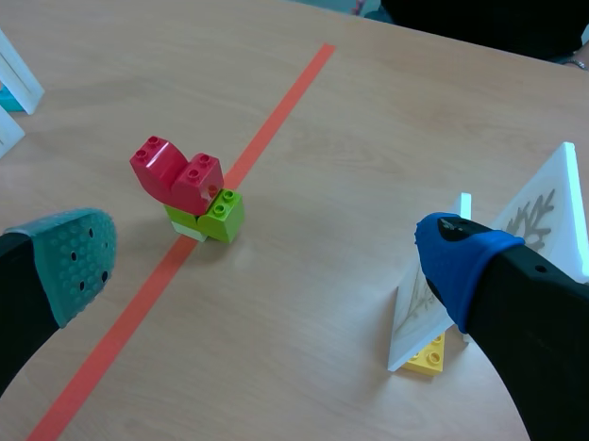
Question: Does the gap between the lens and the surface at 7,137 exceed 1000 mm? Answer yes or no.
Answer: No

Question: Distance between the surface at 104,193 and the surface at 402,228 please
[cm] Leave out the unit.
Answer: 31.3

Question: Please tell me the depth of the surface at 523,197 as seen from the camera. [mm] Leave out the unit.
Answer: 258

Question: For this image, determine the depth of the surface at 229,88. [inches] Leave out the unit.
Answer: 19.1

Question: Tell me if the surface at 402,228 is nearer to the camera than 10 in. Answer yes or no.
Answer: No

